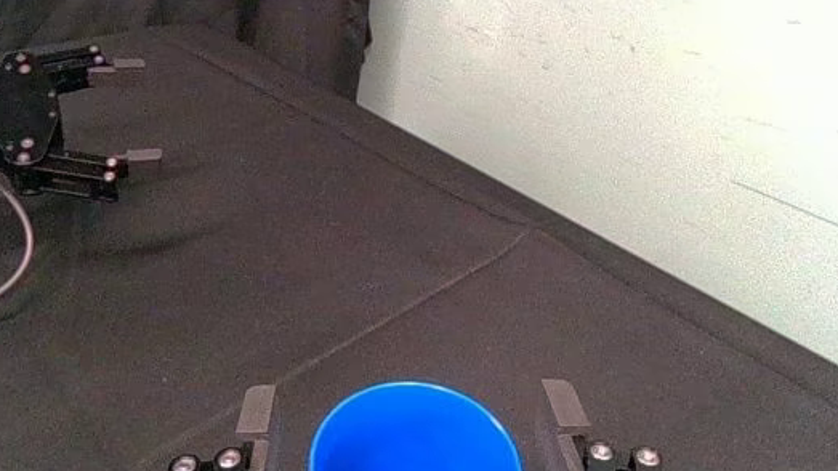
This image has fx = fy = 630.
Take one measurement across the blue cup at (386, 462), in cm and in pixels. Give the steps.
Real size ≈ 6.6 cm
Edge pixels: (308, 467), (519, 456)
Apparent size = √((519 − 308)² + (467 − 456)²) = 211 px
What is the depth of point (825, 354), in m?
0.607
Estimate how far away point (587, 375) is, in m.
0.344
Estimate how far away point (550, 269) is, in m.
0.420
